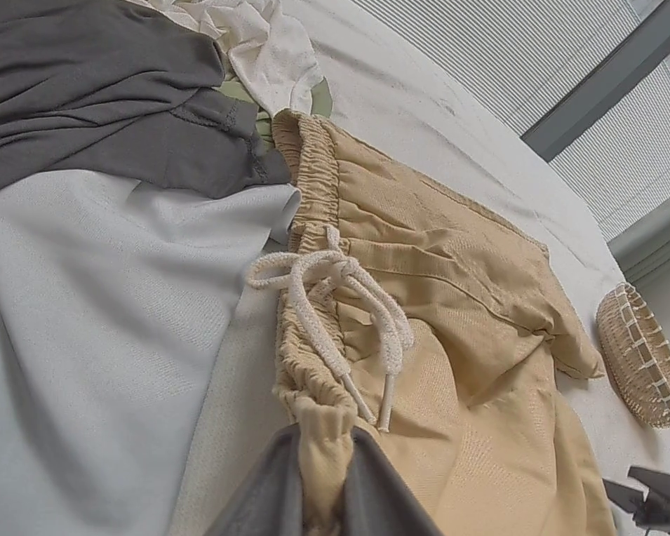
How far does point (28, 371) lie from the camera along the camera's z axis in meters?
0.100

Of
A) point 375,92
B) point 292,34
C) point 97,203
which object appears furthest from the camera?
point 375,92

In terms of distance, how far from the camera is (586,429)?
1.192 ft

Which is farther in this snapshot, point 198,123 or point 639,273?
point 639,273

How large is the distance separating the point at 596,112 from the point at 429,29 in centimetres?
72.4

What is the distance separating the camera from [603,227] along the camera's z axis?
5.203ft

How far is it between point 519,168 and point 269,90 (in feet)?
2.494

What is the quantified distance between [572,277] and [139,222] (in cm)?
70.5

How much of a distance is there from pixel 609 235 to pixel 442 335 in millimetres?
1975

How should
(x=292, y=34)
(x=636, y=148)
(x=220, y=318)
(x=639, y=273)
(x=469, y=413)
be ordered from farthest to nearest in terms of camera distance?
(x=639, y=273)
(x=636, y=148)
(x=292, y=34)
(x=469, y=413)
(x=220, y=318)

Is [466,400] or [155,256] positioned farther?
[466,400]

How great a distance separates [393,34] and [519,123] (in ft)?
2.360

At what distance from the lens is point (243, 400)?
0.565ft

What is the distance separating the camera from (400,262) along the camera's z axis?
19.8 cm

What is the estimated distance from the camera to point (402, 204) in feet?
0.762

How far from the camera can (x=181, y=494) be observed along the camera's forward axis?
0.426ft

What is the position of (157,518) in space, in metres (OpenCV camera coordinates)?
(-0.066, 0.098, 0.115)

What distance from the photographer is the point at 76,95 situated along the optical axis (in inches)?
5.46

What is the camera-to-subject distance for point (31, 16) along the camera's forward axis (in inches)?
5.33

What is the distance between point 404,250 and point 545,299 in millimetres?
140

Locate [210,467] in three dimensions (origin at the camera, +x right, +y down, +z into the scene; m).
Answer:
(-0.053, 0.089, 0.144)

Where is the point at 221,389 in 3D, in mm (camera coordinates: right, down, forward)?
(-54, 60, 168)
